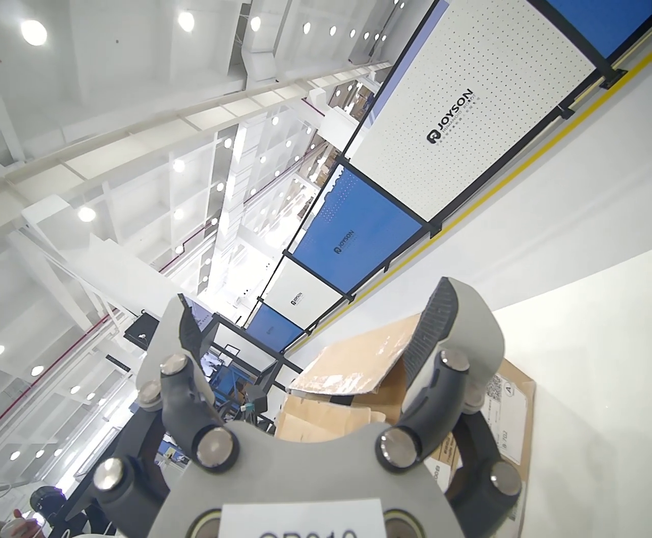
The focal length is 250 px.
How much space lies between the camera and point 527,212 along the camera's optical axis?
1390 millimetres

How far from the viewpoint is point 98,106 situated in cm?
393.8

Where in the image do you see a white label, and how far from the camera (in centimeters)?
(501, 402), 23.8 centimeters

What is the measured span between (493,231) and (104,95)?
6304 mm

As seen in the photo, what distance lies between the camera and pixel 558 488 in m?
0.196

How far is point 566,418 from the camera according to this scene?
225mm

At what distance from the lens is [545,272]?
3.481 ft

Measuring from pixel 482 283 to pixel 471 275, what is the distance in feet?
0.430

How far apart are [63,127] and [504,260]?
6.049 m

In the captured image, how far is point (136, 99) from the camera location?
14.264 ft

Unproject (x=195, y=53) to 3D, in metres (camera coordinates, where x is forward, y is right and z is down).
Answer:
(4.860, -2.650, -4.585)

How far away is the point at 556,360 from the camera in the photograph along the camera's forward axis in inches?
10.50

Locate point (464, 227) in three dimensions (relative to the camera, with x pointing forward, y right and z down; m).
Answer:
(1.933, 1.161, -0.321)

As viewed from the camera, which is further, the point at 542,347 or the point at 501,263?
the point at 501,263

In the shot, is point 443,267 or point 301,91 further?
point 301,91

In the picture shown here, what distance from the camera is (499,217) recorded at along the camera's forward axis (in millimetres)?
1612

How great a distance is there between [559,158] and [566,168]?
0.163m

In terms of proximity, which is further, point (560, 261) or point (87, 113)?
point (87, 113)
